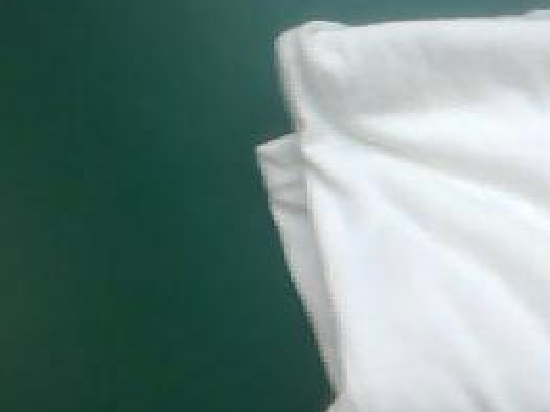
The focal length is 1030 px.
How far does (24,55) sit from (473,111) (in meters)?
0.196

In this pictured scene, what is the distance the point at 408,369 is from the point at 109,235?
0.139m

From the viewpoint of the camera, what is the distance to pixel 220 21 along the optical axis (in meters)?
0.424

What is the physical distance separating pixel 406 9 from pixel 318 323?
126mm

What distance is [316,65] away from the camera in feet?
1.219

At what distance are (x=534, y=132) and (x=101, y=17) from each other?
0.187 meters

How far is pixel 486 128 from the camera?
373 mm

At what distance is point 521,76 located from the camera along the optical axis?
0.377m

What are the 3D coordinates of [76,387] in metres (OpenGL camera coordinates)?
(-0.078, -0.071, -0.398)

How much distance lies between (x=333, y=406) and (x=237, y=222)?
0.294 ft

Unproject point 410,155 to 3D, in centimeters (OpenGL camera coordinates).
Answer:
(4.8, 1.8, -37.3)

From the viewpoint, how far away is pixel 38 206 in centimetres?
42.4

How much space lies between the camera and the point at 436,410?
1.084 ft

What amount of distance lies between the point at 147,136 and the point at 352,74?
95 millimetres

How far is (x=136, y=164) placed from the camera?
0.417 metres

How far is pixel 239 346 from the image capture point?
15.17 inches

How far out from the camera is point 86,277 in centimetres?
41.0

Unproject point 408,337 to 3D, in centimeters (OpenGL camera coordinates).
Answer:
(4.4, -4.4, -34.5)
